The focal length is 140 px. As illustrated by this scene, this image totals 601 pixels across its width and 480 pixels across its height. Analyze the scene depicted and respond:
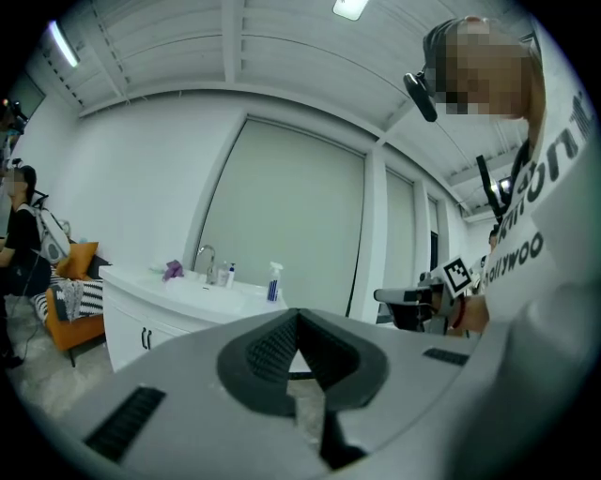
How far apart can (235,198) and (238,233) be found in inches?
12.81

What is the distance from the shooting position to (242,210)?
3.870ft

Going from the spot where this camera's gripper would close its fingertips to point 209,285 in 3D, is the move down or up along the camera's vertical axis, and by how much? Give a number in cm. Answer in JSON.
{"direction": "down", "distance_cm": 23.7}

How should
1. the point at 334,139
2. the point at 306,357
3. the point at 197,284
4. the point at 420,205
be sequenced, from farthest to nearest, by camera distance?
the point at 420,205
the point at 334,139
the point at 197,284
the point at 306,357

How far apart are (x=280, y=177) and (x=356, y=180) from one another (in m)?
0.901

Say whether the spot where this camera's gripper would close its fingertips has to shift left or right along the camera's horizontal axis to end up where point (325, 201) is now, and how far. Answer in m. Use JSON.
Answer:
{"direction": "right", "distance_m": 0.268}

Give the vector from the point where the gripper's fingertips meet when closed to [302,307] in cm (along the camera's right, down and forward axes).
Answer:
(3.5, 55.5, 111.3)

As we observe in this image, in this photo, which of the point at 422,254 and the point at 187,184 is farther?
the point at 422,254

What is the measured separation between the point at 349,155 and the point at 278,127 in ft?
3.044

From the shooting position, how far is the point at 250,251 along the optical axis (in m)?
1.162

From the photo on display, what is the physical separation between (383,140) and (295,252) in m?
1.745

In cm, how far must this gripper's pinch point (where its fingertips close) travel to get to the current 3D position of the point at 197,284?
95.3

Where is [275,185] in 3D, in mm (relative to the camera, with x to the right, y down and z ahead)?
(-213, -528, 1279)

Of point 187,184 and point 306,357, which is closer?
point 306,357

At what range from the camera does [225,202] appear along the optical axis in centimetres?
114.7

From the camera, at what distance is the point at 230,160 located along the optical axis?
1192 mm

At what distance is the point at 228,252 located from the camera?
1113 millimetres

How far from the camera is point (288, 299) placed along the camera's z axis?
1200 mm

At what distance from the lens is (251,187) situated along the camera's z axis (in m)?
1.219

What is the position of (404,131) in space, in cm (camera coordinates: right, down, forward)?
(134.8, -139.2, 127.8)

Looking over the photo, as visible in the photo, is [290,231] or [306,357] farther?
[290,231]

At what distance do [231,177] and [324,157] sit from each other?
1020 millimetres

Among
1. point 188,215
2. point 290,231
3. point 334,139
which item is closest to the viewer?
point 188,215

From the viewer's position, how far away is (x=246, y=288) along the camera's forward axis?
36.53 inches

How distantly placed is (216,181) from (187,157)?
34.5cm

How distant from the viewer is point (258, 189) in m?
1.235

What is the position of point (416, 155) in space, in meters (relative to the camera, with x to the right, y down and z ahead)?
(1.614, -1.174, 1.421)
